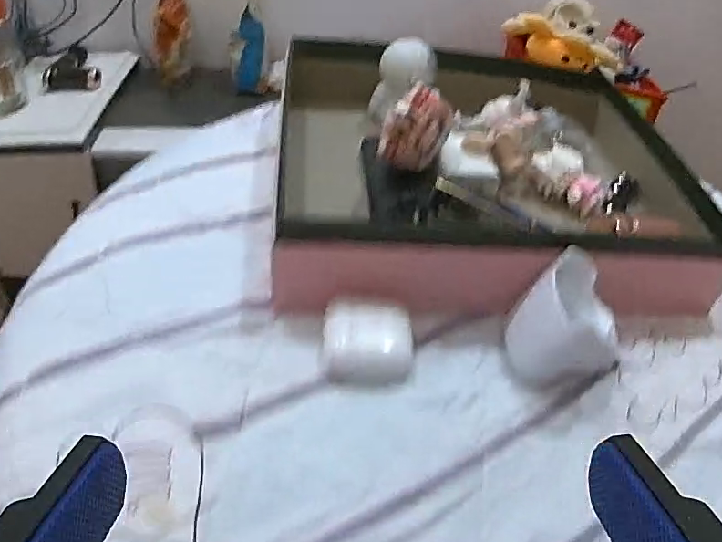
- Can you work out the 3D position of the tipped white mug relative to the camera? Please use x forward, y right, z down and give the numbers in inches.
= (9.8, 3.8, 0.8)
